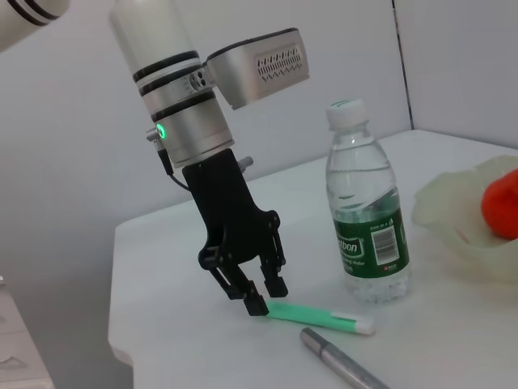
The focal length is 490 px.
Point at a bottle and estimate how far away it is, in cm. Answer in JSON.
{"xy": [367, 223], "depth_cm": 40.8}
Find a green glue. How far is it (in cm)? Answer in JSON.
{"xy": [320, 318], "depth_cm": 42.5}
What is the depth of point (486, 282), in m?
0.429
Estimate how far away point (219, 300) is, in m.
0.514
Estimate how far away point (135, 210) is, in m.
0.869
